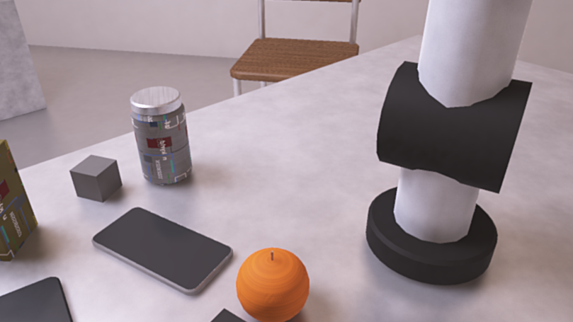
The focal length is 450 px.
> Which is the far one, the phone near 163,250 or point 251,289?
phone near 163,250
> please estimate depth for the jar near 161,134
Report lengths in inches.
22.5
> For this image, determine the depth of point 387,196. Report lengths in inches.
21.2
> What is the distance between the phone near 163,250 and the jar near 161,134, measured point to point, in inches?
6.0
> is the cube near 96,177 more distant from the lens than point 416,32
No.
